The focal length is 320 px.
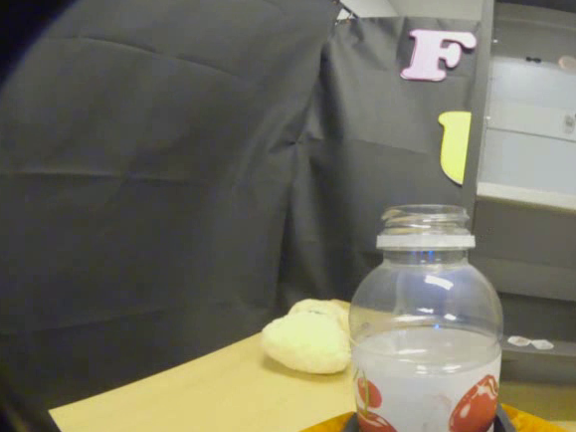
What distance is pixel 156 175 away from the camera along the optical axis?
0.917 meters

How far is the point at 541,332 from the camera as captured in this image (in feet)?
1.075

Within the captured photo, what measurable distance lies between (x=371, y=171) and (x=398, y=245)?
43.51 inches

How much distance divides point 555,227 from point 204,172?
3.321 feet

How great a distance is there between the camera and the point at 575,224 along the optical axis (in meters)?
0.453

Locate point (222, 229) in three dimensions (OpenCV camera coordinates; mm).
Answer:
(-228, 46, 1076)

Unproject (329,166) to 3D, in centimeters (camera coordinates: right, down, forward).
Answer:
(15.9, -22.2, 125.7)

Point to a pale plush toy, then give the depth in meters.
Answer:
(308,340), 0.509 meters

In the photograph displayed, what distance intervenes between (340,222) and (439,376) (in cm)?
113.0

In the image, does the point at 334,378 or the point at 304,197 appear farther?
the point at 304,197

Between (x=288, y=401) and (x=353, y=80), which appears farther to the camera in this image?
(x=353, y=80)

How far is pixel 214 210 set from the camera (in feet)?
3.477

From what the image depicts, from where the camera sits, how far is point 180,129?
0.969 metres

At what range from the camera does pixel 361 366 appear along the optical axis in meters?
0.102

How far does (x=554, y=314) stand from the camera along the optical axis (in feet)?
1.268

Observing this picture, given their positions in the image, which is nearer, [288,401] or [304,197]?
[288,401]

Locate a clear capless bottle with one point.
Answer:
(426, 362)

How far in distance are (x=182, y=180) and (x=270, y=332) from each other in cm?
64.1

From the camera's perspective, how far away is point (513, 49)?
1.755 feet
